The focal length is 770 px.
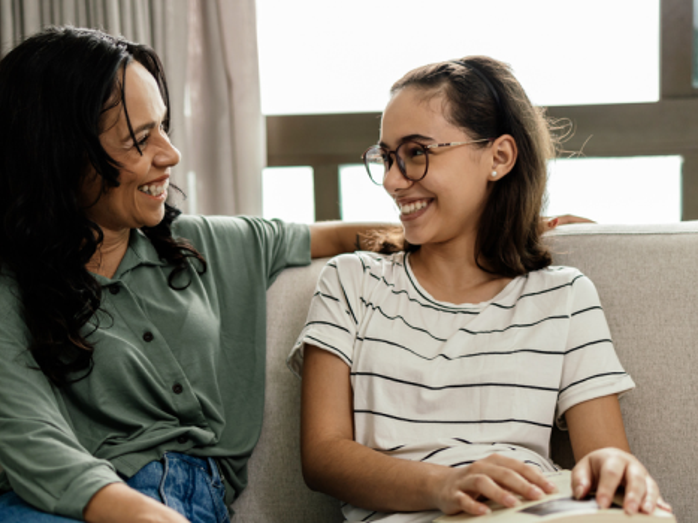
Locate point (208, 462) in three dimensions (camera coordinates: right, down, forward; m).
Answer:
(-0.22, 0.31, 1.18)

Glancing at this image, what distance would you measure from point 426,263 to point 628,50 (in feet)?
5.62

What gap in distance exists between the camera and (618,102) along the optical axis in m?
2.55

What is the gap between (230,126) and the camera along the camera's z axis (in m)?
2.43

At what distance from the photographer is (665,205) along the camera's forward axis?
269cm

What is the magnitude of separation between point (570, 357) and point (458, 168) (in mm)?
333

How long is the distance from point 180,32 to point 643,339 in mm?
1687

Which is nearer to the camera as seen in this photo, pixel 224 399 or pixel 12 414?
pixel 12 414

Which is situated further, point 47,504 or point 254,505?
point 254,505

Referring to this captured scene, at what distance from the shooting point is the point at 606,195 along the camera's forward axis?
272 cm

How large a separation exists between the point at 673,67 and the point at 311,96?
120 cm

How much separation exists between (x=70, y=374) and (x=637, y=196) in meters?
2.18

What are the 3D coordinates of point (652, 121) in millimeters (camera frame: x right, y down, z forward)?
(982, -452, 2501)

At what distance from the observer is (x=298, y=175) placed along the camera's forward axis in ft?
8.88

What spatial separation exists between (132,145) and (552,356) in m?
0.70

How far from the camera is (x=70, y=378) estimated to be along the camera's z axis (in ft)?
3.52

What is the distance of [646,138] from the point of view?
2.50m

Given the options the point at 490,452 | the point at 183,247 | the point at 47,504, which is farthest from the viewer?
the point at 183,247

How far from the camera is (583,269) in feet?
4.44

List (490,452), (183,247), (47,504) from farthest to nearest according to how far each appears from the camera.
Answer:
(183,247) > (490,452) > (47,504)

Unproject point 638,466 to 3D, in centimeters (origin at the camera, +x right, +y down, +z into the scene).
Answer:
(34, 24, 91)

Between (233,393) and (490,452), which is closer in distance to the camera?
(490,452)

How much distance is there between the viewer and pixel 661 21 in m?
2.49
